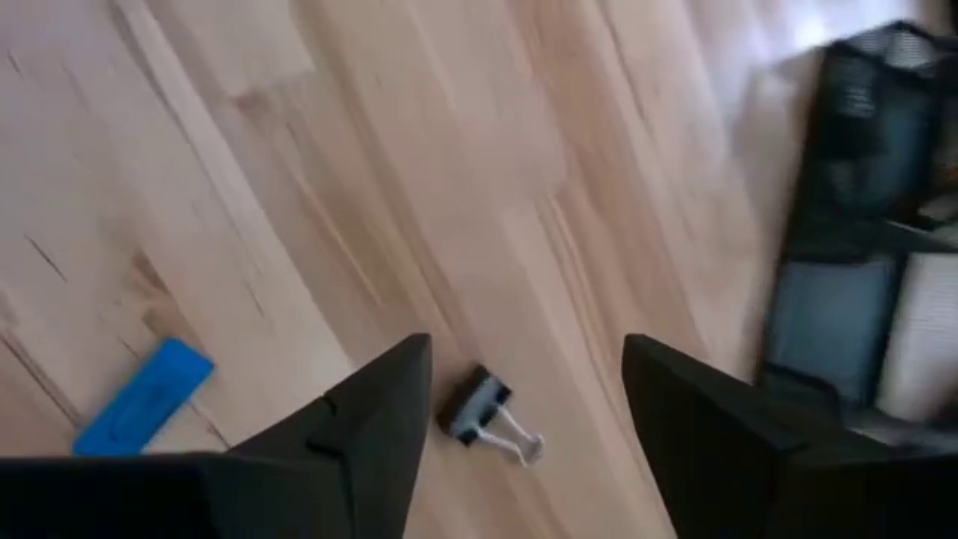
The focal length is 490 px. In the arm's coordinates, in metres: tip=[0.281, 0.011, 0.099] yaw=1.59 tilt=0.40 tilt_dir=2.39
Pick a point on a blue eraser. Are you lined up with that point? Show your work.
Blue eraser: at (145, 396)
Spot straight below the gripper: (441, 294)
Offset right in the image: about -0.115 m
Offset up in the image: about -0.033 m
Image right, in the arm's axes = (cos(yaw), sin(yaw)) = (cos(1.59), sin(1.59)) = (-0.019, 1.000)
Image up, in the arm's axes = (-sin(yaw), cos(yaw)) = (-1.000, -0.019)
Move = offset right * image right + offset up * image up = -0.115 * (-0.019, 1.000) + (-0.033) * (-1.000, -0.019) = (0.035, -0.114) m
New position = tip + move = (0.281, 0.011) + (0.035, -0.114) = (0.316, -0.103) m
Length of the move = sqrt(0.035^2 + (-0.114)^2) = 0.119 m
Lined up (within 0.02 m)? 0.119 >= 0.02, so no
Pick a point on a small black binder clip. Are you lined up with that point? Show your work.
Small black binder clip: at (482, 407)
Spot straight below the gripper: (441, 294)
Offset right in the image: about 0.017 m
Offset up in the image: about -0.051 m
Image right, in the arm's axes = (cos(yaw), sin(yaw)) = (cos(1.59), sin(1.59)) = (-0.019, 1.000)
Image up, in the arm's axes = (-sin(yaw), cos(yaw)) = (-1.000, -0.019)
Move = offset right * image right + offset up * image up = 0.017 * (-0.019, 1.000) + (-0.051) * (-1.000, -0.019) = (0.051, 0.018) m
New position = tip + move = (0.281, 0.011) + (0.051, 0.018) = (0.332, 0.029) m
Length of the move = sqrt(0.051^2 + 0.018^2) = 0.054 m
Lined up (within 0.02 m)? 0.054 >= 0.02, so no
